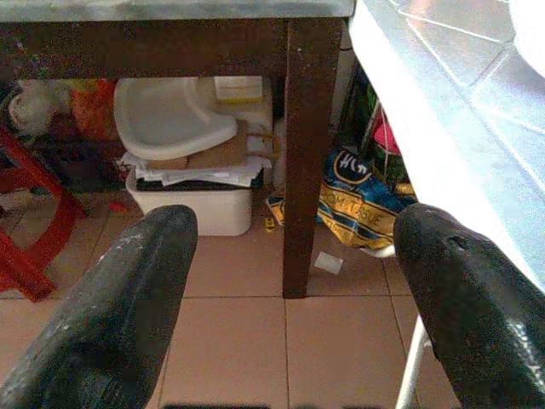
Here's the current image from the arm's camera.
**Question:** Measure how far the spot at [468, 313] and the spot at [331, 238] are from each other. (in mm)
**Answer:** 950 mm

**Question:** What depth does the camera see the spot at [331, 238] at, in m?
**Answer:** 1.004 m

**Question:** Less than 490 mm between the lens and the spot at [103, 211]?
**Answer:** No

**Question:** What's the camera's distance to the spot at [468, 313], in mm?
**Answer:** 66 mm

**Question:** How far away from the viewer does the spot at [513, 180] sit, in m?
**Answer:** 0.150 m

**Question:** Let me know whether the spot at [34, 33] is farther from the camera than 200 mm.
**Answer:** Yes

